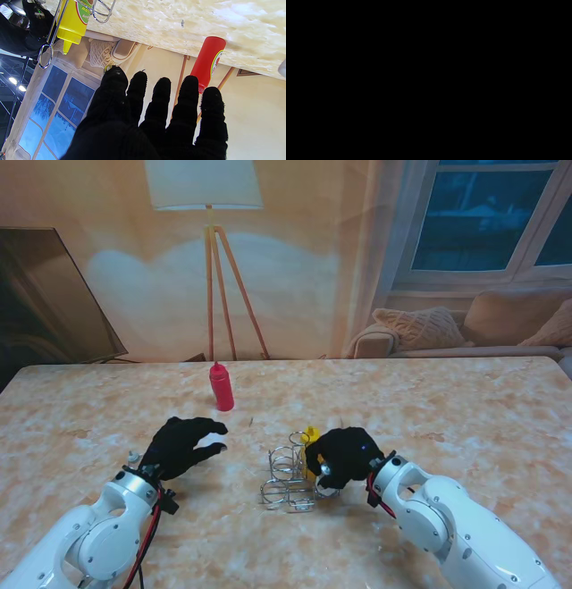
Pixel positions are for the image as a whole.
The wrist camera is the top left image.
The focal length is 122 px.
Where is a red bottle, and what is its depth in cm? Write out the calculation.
Location: (208, 60)
Edges: (196, 60), (215, 67)
Apparent span = sqrt((215 - 196)**2 + (67 - 60)**2) = 20 px
True span ~ 4.5 cm
Depth = focal length * true span / apparent span = 122 * 4.5 / 20 = 27.4 cm
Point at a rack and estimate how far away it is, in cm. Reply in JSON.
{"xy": [48, 47], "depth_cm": 20.5}
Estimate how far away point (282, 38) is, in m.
0.191
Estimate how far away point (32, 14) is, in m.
0.171
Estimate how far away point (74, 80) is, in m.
0.685
